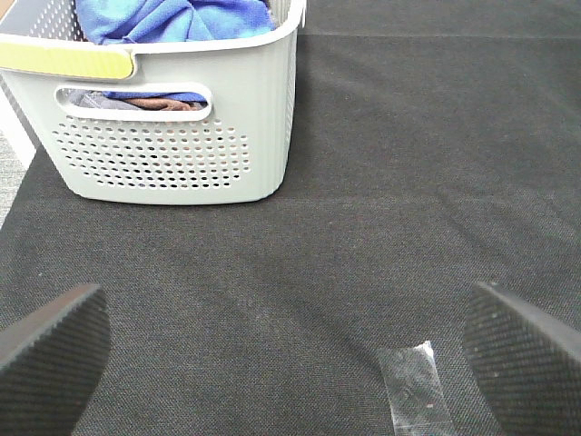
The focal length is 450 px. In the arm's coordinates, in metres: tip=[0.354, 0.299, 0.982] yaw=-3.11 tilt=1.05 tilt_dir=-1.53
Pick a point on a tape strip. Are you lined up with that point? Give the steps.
Tape strip: pixel (413, 382)
Where the gripper would land, going straight down: below the picture
Offset right in the picture ~ 0.099 m
Offset up in the picture ~ 0.061 m
Picture right, in the arm's axes = (cos(yaw), sin(yaw)) = (cos(-3.11), sin(-3.11)) = (-1.000, -0.032)
Picture up, in the arm's axes = (-sin(yaw), cos(yaw)) = (0.032, -1.000)
Move = offset right * picture right + offset up * picture up = 0.099 * (-1.000, -0.032) + 0.061 * (0.032, -1.000) = (-0.097, -0.064) m
Goal = tip + move = (0.354, 0.299) + (-0.097, -0.064) = (0.257, 0.235) m
Length of the move = sqrt((-0.097)**2 + (-0.064)**2) = 0.116 m
Lined up (within 0.02 m)? 0.116 >= 0.02, so no
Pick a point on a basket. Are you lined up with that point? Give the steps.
Basket: pixel (182, 136)
Where the gripper would land, going straight down: below the picture
Offset right in the picture ~ -0.091 m
Offset up in the picture ~ 0.233 m
Picture right, in the arm's axes = (cos(yaw), sin(yaw)) = (cos(-3.11), sin(-3.11)) = (-1.000, -0.032)
Picture up, in the arm's axes = (-sin(yaw), cos(yaw)) = (0.032, -1.000)
Move = offset right * picture right + offset up * picture up = -0.091 * (-1.000, -0.032) + 0.233 * (0.032, -1.000) = (0.098, -0.230) m
Goal = tip + move = (0.354, 0.299) + (0.098, -0.230) = (0.452, 0.069) m
Length of the move = sqrt(0.098**2 + (-0.230)**2) = 0.250 m
Lined up (within 0.02 m)? 0.250 >= 0.02, so no
